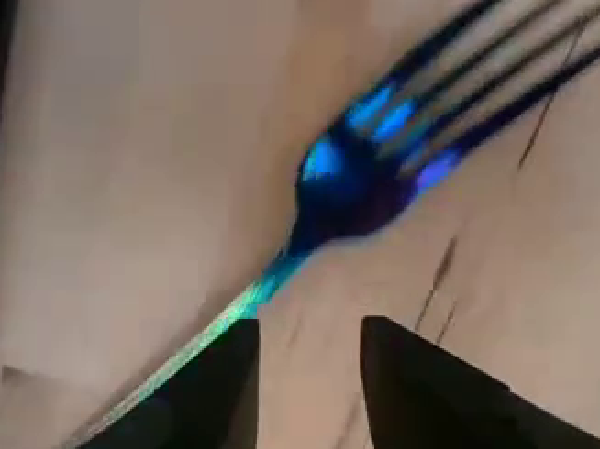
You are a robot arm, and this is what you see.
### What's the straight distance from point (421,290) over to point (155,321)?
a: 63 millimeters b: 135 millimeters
a

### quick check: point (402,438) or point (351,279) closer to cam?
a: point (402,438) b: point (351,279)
a

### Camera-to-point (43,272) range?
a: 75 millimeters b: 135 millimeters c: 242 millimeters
b

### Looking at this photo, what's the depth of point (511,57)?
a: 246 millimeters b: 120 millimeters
b

